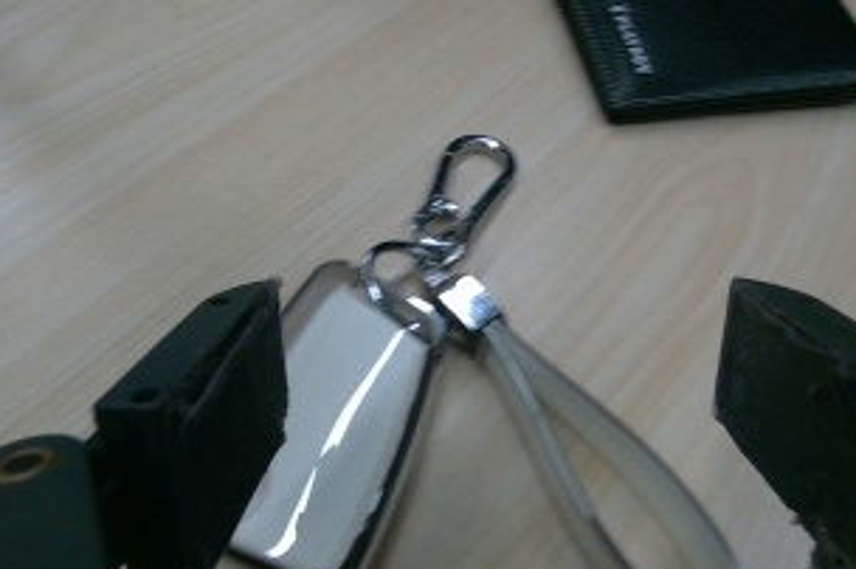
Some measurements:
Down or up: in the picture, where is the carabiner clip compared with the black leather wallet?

down

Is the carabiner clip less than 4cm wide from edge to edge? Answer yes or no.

yes

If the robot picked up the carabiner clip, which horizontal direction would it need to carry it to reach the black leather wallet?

right

